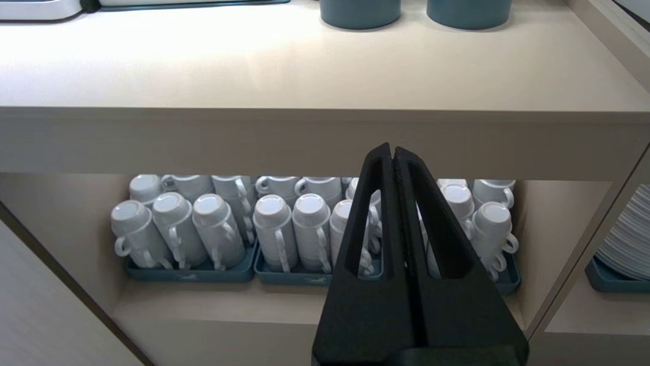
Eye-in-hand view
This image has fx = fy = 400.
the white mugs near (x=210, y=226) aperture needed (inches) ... 2.9
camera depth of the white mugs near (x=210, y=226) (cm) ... 76.8
